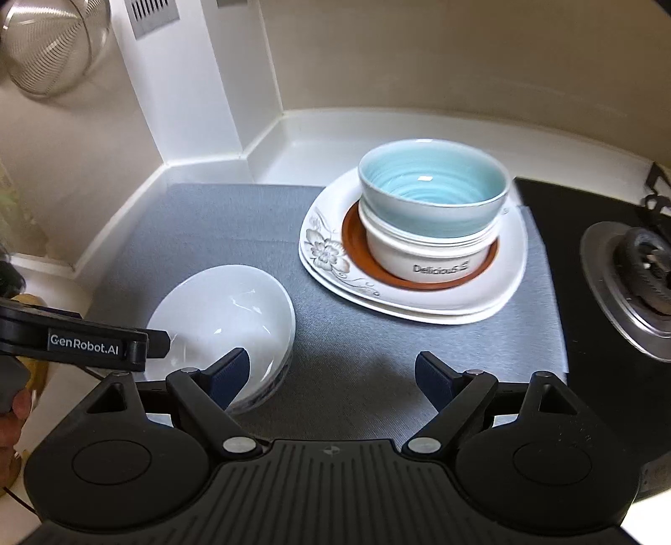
Does the gap between the lens and the light blue bowl at pixel (432,189) exceed 40cm? Answer yes or no. no
Which is nearer in depth, the spot at (174,92) or the brown saucer at pixel (352,247)? the brown saucer at pixel (352,247)
Taking 10cm as the threshold, is the spot at (461,195) beyond it from the camera? Answer yes or no. yes
Taking depth into account, what's the distance between the brown saucer at pixel (352,247) and the light blue bowl at pixel (432,189) in centimetres? A rough figure will do. approx. 9cm
ok so the spot at (535,74) and the spot at (87,107), which one is further away from the camera in this shot the spot at (535,74)
Checking: how far is the spot at (339,66) from my camera right now in centimetres? A rough figure will do. approx. 39cm
How far does the camera sit from the spot at (197,40) in centimetres? A rough figure will do. approx. 26cm
what is distance between the spot at (197,40) and the spot at (87,107)
Measure in centimetres. A rough figure will do. approx. 16cm
